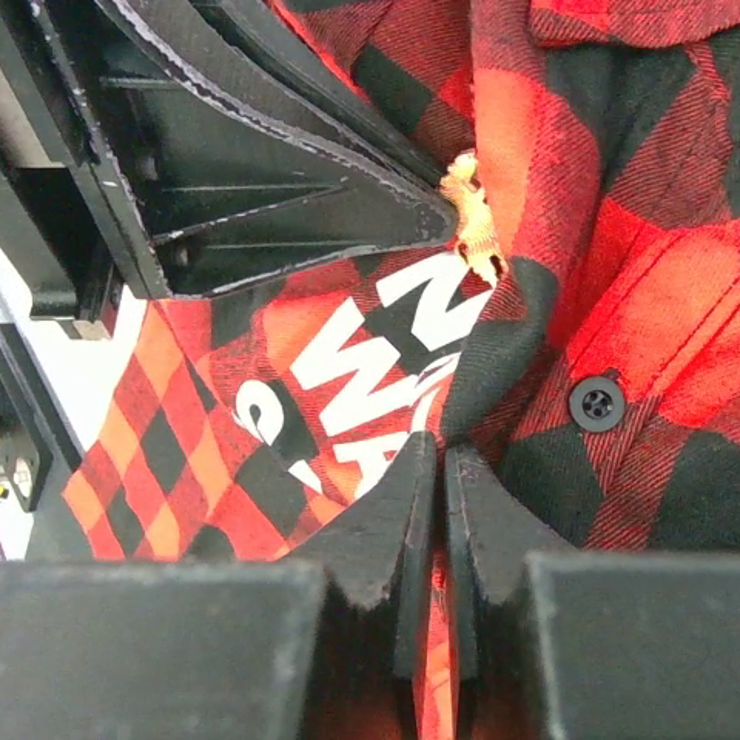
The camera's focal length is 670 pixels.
> Could you tell me whether the button @ (595, 401) would fit into a gap 30 mm wide? (yes/no)
yes
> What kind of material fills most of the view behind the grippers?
Plaid fabric in a checked pattern fills most of the view.
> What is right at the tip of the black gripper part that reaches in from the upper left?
A small, frayed yellowish piece of material is at its tip, against the fabric.
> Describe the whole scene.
Black gripper jaws reach in from the bottom edge and another black, worn mechanical part comes in from the upper left, both up against a red and black checked cloth. The cloth has bold white lettering on one part and a dark round button on the right. A bright white area shows at the left edge.
